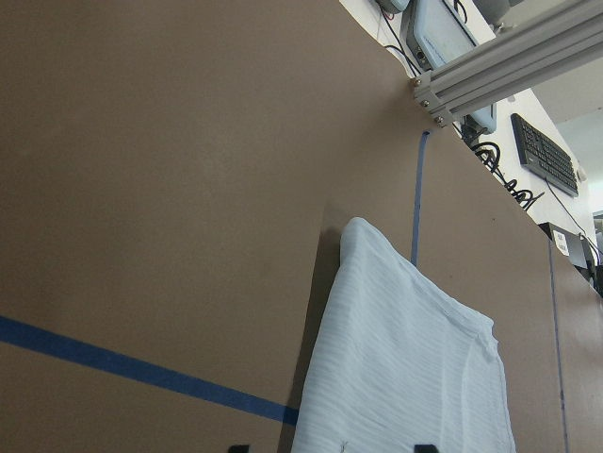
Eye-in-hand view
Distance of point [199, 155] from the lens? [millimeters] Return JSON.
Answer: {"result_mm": 288}
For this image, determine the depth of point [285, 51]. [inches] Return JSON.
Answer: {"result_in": 14.8}
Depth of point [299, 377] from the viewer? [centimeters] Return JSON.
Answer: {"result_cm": 30.1}
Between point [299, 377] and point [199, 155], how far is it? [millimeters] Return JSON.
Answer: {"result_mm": 165}
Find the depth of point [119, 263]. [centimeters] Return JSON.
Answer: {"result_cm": 23.4}
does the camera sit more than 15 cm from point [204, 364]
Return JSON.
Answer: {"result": true}
